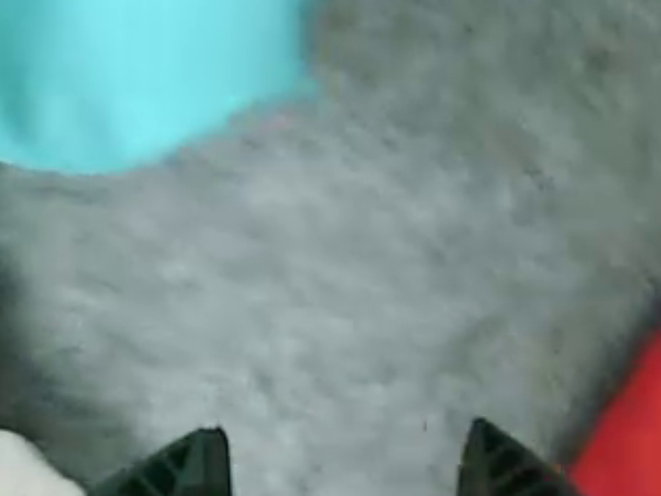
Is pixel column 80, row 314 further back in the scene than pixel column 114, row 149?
Yes.
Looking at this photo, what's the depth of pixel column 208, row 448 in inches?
About 4.9 inches.
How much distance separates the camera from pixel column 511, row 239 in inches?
About 8.2 inches.
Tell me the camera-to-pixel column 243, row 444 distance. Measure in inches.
About 8.4 inches.
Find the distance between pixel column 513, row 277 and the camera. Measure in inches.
About 8.3 inches.
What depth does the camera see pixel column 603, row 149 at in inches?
About 8.1 inches.
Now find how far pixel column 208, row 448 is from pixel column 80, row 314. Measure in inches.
About 3.5 inches.
